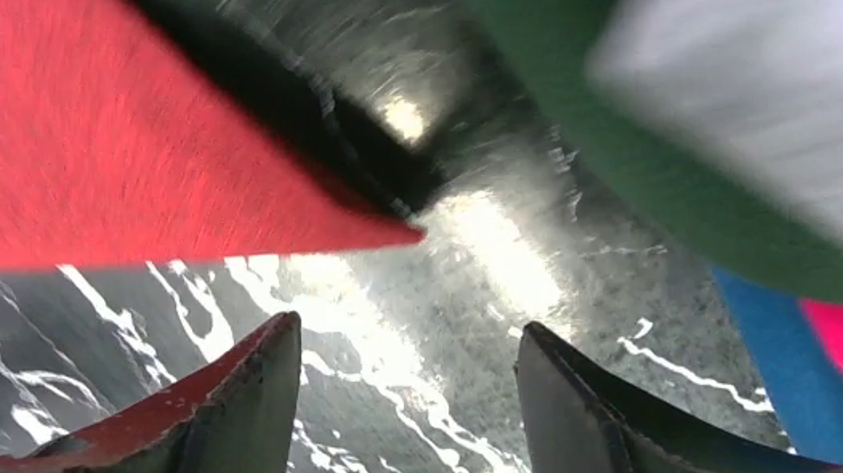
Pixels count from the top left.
[request] Along the approach direction, how far must the gripper still advance to reach the napkin at [68, 105]?
[reply] Approx. 2.9 inches.
[request] Is the napkin at [68, 105] to the gripper's left or to its right?
[reply] My answer: left.
